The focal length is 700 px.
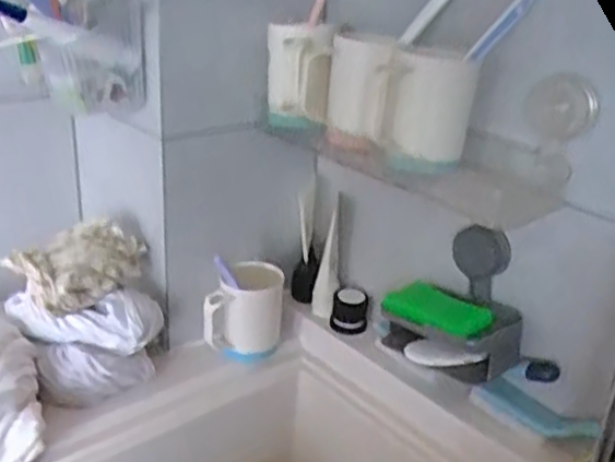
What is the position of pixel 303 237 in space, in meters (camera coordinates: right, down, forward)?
(-0.006, 0.009, 0.911)

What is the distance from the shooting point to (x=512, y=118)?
0.656 m

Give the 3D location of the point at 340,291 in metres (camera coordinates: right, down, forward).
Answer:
(0.041, 0.076, 0.887)

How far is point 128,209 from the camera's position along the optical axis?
3.361 ft

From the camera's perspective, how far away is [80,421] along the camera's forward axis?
78.9cm

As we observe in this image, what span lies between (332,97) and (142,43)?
0.202 m

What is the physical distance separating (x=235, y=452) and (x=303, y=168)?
14.21 inches

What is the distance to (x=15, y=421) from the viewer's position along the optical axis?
69.2 centimetres

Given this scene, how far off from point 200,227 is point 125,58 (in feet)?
0.751

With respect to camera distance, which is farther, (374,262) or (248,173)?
(374,262)

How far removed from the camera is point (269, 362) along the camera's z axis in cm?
89.7

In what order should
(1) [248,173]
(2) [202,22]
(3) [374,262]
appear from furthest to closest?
(3) [374,262]
(1) [248,173]
(2) [202,22]

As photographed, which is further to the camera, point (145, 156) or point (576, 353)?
point (145, 156)

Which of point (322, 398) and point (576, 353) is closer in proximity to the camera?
point (576, 353)

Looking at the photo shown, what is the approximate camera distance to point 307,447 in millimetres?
896

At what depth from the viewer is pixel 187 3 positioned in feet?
2.387

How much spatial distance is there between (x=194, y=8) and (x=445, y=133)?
11.65 inches

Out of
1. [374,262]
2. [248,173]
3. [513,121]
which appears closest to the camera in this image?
[513,121]

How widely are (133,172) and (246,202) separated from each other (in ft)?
0.572

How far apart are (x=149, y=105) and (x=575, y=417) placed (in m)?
0.548

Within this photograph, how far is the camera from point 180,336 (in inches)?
34.94

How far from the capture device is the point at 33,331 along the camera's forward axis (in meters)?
0.858

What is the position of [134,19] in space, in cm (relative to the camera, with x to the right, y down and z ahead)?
(-16.9, -20.7, 69.0)
